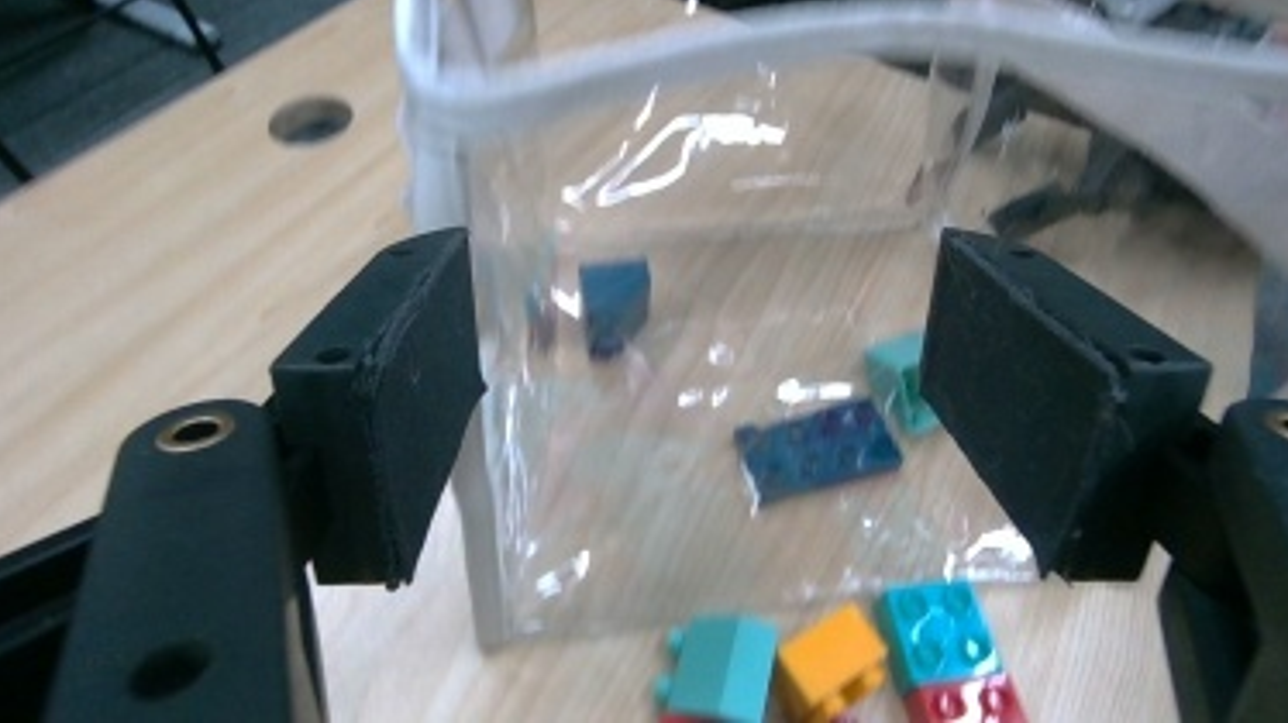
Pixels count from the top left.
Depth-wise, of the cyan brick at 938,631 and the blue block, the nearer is the cyan brick.
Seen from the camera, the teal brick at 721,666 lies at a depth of 23.6 cm.
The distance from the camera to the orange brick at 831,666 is 23.5 cm.
